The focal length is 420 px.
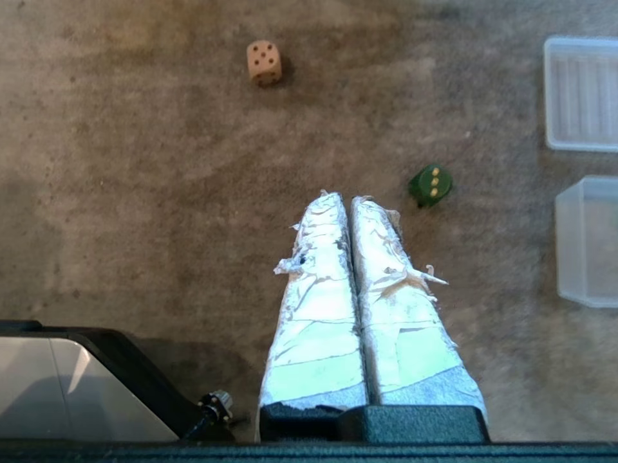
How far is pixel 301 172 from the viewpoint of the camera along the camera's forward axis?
0.664 m

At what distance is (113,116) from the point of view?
67.5 cm

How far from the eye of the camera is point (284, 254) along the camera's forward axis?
0.648 m

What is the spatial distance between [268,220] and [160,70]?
308mm

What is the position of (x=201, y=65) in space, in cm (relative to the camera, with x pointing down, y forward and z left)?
(-27.2, 68.4, 17.6)

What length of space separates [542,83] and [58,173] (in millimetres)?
798

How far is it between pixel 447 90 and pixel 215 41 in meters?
0.389

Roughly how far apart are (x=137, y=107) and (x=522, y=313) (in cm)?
69.3

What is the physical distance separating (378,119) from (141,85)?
38.9cm

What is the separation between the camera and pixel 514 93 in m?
0.677

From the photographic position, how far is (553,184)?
2.166ft

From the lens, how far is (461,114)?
2.207 ft

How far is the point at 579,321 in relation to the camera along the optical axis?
63.8 centimetres

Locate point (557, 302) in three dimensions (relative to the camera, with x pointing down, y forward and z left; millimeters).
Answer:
(111, 640, -386)

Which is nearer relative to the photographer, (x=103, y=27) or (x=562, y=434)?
(x=562, y=434)

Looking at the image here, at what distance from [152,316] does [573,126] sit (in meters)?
0.734

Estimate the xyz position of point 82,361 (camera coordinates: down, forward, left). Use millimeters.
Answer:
(125, 399, 218)

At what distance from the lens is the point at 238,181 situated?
0.662 metres

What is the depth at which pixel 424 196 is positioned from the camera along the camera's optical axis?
61.1 cm
